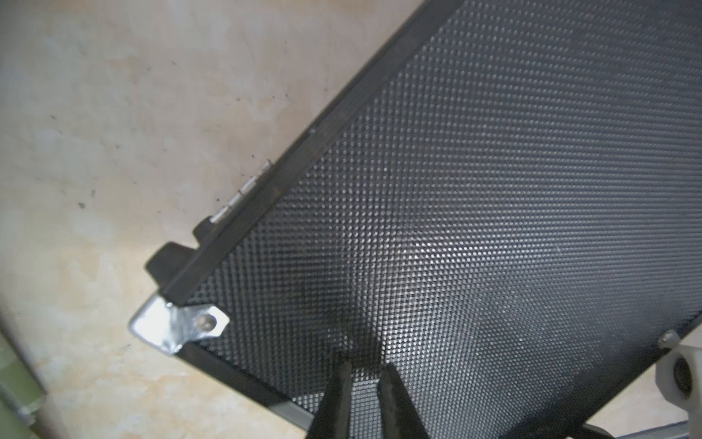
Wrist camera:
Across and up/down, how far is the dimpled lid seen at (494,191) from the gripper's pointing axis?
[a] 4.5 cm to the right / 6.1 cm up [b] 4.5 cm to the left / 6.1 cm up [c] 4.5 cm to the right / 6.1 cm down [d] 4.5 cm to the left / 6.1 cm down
a
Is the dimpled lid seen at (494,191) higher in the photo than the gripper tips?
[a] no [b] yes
b
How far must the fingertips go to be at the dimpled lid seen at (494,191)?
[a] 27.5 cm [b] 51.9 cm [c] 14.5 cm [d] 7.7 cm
d
